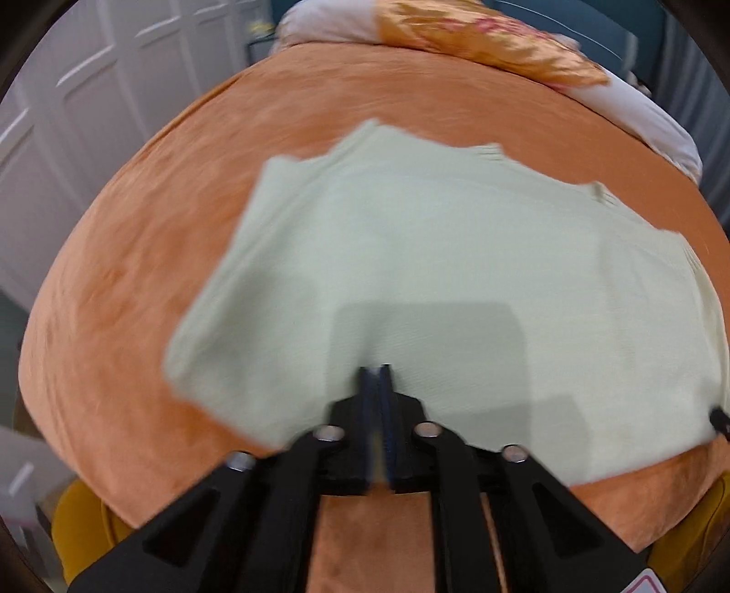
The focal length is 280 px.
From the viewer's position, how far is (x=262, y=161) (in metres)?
0.239

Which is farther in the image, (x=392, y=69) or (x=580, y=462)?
(x=392, y=69)

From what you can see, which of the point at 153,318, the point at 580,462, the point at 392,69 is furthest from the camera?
the point at 392,69

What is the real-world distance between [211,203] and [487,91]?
51.2 centimetres

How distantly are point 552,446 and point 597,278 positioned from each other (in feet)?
0.384

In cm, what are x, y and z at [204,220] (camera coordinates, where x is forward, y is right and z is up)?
(19.9, -13.4, 7.1)

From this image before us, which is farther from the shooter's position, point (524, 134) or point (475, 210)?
point (524, 134)

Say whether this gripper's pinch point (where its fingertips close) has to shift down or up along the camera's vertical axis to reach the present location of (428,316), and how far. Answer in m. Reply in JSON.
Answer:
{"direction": "up", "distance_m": 0.029}

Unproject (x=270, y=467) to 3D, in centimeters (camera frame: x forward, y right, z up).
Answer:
(6.9, -2.8, -4.7)

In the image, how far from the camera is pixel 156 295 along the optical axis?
0.163 metres

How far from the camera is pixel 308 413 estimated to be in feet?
0.387

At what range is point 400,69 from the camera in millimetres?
428

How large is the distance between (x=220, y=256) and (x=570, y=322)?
235 millimetres

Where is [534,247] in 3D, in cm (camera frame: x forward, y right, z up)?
(15.7, 10.9, 3.7)

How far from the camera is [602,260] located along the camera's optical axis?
152mm

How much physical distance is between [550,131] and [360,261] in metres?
0.433

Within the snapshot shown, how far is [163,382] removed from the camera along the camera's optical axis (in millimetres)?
135

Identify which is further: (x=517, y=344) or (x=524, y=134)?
(x=524, y=134)

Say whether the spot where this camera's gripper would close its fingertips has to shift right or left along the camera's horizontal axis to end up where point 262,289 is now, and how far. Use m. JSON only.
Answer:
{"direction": "left", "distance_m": 0.055}

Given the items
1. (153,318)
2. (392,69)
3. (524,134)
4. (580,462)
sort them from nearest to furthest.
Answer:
(580,462)
(153,318)
(524,134)
(392,69)

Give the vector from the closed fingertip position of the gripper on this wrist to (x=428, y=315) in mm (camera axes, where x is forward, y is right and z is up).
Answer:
(8, 31, 30)

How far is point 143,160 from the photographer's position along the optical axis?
264 millimetres

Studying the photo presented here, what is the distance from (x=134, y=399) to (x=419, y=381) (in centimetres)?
17.5

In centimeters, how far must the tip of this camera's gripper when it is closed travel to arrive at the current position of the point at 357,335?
2.1

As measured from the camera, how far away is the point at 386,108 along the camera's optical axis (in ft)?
1.004

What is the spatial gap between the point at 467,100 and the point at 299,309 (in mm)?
439

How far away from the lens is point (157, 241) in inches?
7.44
